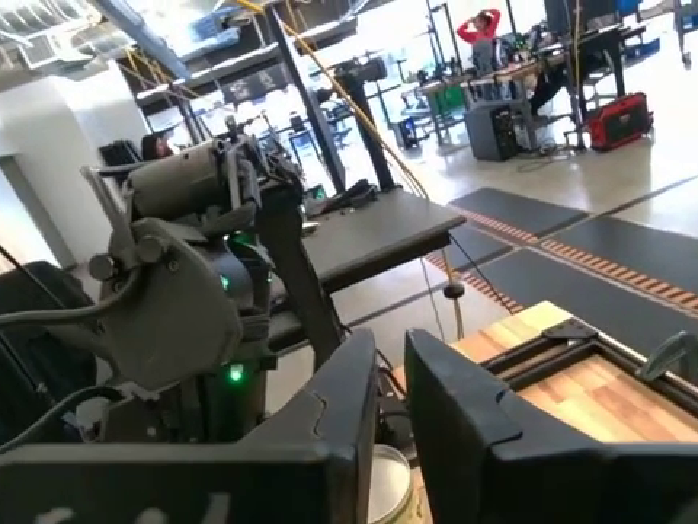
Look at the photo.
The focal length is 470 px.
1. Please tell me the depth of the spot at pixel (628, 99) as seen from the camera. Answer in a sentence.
Its depth is about 4.28 m.
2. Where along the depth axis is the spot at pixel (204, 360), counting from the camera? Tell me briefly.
Around 0.24 m.
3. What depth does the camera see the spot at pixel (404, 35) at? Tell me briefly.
Somewhere near 4.92 m.
